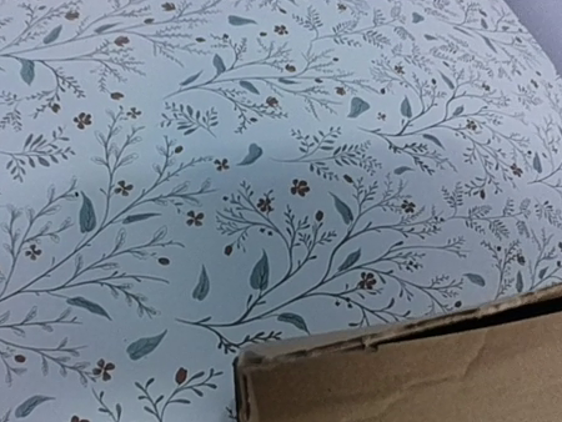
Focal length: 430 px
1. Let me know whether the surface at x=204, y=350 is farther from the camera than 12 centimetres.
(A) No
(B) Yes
B
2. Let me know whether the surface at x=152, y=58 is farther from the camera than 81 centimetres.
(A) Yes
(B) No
B
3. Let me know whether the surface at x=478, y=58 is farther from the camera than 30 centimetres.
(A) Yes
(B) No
A
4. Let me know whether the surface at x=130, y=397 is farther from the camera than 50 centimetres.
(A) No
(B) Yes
A
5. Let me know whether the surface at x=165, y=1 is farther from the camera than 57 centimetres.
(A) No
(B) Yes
A
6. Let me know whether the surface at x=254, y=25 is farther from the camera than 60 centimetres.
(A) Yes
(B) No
B
